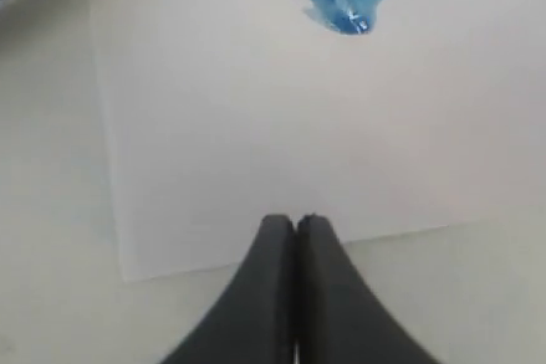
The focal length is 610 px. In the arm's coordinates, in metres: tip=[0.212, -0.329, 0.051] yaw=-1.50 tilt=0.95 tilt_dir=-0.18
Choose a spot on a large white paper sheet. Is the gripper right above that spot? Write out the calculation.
Large white paper sheet: at (389, 150)
Where the gripper would land: (244, 301)
Offset right in the image: about 0.043 m
Offset up in the image: about 0.047 m
Image right, in the arm's axes = (cos(yaw), sin(yaw)) = (cos(-1.50), sin(-1.50)) = (0.071, -0.997)
Image up, in the arm's axes = (-sin(yaw), cos(yaw)) = (0.997, 0.071)
Move = offset right * image right + offset up * image up = 0.043 * (0.071, -0.997) + 0.047 * (0.997, 0.071) = (0.050, -0.040) m
Target = tip + move = (0.212, -0.329) + (0.050, -0.040) = (0.262, -0.369) m
Length of the move = sqrt(0.050^2 + (-0.040)^2) = 0.064 m
Lined up (within 0.02 m)? 0.064 >= 0.02, so no
